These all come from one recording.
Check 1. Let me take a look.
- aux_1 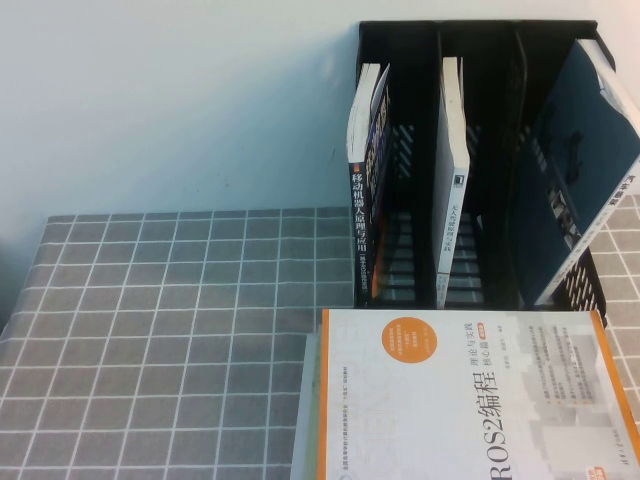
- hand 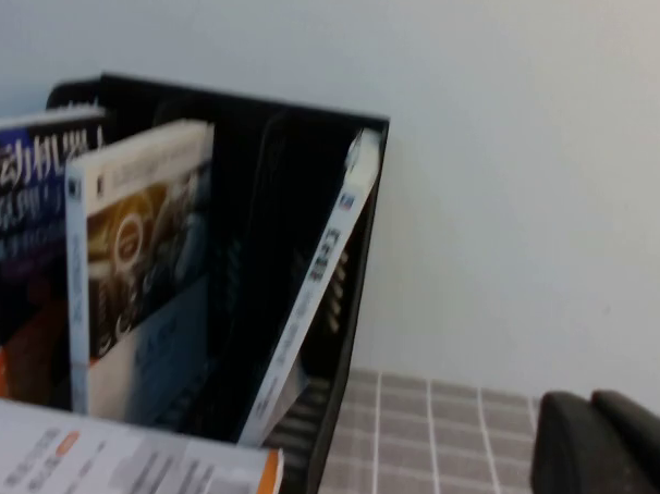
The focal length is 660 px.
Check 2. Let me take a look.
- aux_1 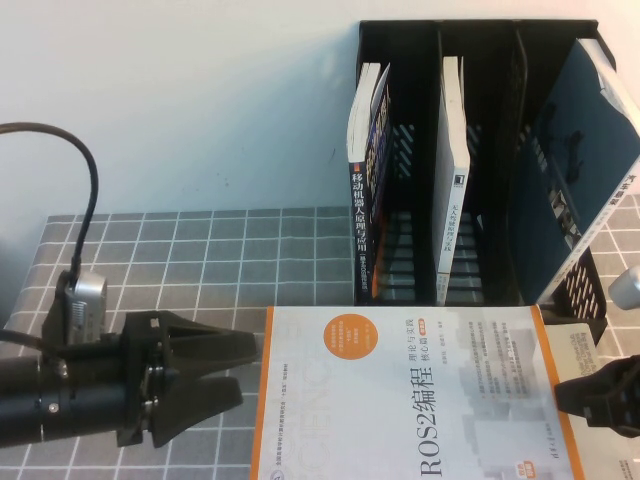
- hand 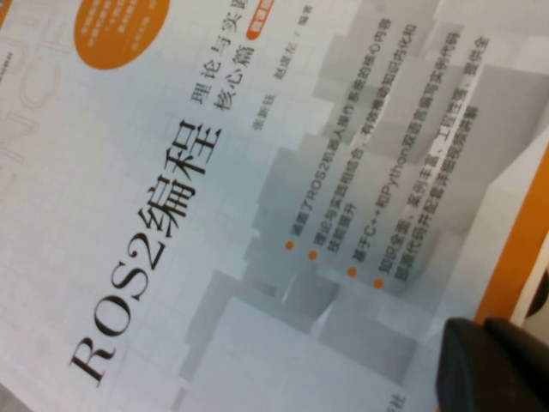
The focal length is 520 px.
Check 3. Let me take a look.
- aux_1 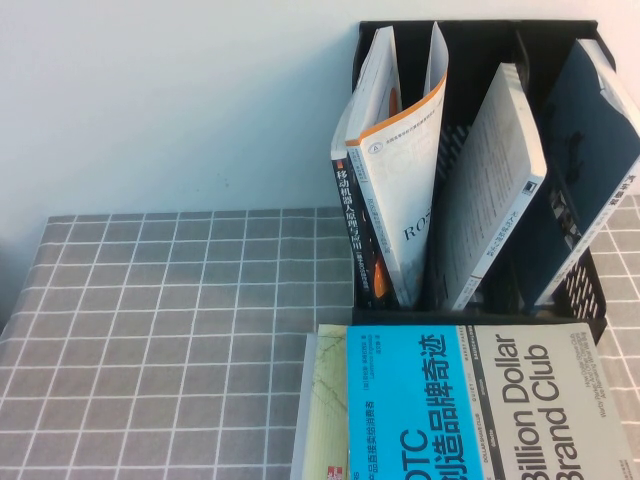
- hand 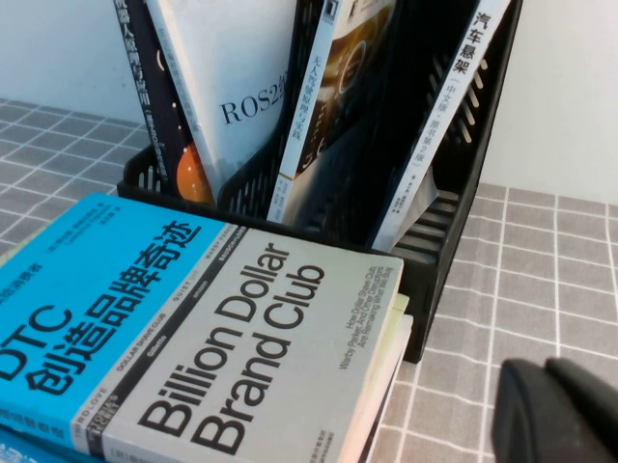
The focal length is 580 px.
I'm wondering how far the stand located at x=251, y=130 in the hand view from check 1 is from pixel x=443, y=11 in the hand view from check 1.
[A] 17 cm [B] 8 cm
A
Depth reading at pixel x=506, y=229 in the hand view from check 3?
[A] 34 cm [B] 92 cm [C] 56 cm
C
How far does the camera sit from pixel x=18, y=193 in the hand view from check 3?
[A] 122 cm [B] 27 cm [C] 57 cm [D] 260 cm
C
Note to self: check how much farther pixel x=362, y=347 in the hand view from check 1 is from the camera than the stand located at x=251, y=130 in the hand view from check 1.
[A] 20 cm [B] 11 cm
B
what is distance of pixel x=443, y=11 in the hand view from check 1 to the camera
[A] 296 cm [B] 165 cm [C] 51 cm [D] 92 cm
C
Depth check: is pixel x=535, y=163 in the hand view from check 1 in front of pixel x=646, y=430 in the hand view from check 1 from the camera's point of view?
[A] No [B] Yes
A
